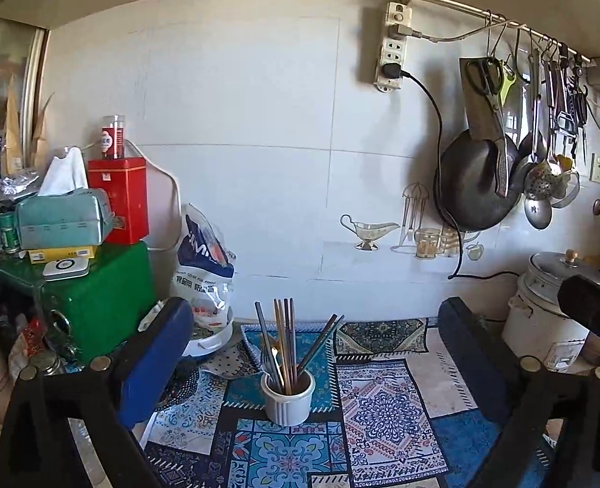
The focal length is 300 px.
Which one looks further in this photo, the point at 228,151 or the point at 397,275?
the point at 397,275

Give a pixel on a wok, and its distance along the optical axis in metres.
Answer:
(476,188), 0.525 metres

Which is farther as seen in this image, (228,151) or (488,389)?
(228,151)

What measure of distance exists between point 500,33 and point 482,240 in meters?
0.524

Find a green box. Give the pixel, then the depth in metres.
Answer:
(109, 292), 0.494 metres

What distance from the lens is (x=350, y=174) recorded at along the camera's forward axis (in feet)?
1.997

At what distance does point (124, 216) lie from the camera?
1.885ft

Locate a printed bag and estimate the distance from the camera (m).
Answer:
[203, 271], 0.580 m

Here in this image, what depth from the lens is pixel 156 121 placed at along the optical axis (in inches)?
23.07

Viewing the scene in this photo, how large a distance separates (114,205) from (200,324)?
320mm

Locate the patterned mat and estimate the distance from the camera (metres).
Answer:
(378, 419), 0.496 metres

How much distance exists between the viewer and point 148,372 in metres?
0.082

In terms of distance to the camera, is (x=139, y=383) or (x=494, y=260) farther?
(x=494, y=260)

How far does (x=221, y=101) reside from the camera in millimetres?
568

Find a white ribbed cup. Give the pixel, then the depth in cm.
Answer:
(289,399), 44.6 cm

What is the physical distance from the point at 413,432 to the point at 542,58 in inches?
33.63

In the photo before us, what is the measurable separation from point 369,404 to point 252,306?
1.180 ft

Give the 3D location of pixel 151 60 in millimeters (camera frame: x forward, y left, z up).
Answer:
(536, 354, 411)

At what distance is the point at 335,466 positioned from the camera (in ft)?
1.304

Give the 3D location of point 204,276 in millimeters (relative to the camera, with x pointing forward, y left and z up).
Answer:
(578, 191, -66)

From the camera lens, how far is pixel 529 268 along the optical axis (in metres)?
0.564

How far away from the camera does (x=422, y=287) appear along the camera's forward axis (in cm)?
69.0
